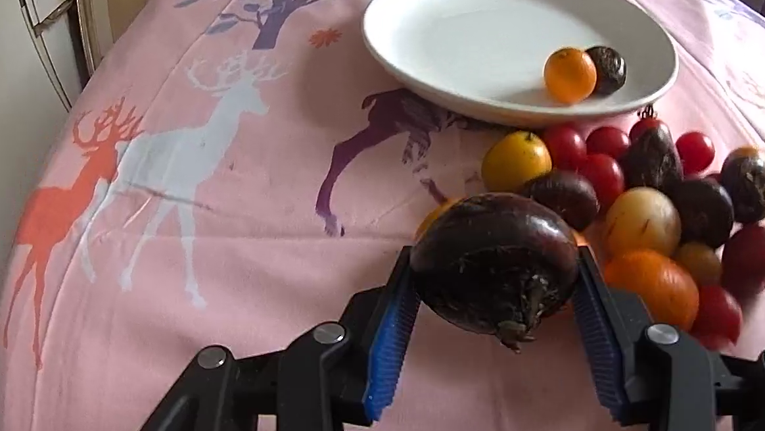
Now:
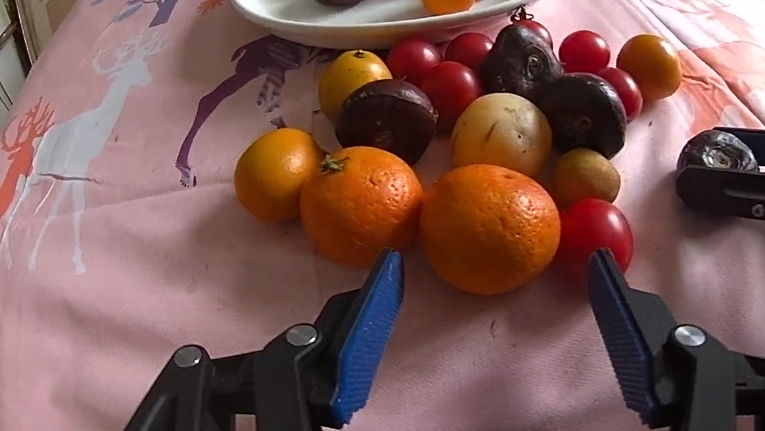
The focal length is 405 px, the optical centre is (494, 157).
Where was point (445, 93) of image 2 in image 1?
[600, 183]
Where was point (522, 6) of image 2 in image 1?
[648, 105]
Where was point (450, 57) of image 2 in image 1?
[596, 149]
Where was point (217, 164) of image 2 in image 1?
[367, 217]
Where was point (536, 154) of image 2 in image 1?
[673, 244]
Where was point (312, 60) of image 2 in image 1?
[452, 125]
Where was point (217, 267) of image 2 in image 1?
hidden
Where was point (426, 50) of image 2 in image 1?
[577, 140]
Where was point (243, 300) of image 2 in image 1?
[416, 354]
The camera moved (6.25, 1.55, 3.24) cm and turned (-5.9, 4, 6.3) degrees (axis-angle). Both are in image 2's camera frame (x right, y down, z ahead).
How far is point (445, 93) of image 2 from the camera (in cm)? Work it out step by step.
Match in image 1: (600, 183)
Lens distortion: small
Without the rotation = (600, 183) rotated by (5.9, -4, -6.3) degrees = (570, 131)
Parallax in x = 570 − 445 = 125 px
Pixels from centre = 570 − 494 = 76 px
Depth = (focal length × move right − pixels from centre × move ahead) / parallax = (405 × 6.25 − 76 × 3.24) / 125 = (2531.25 − 246.24) / 125 = 2285.01 / 125 = 18.3 cm
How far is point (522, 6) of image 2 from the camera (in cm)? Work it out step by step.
Match in image 1: (648, 105)
Lens distortion: too large to triangulate
Estimated depth ≈ 21.7 cm
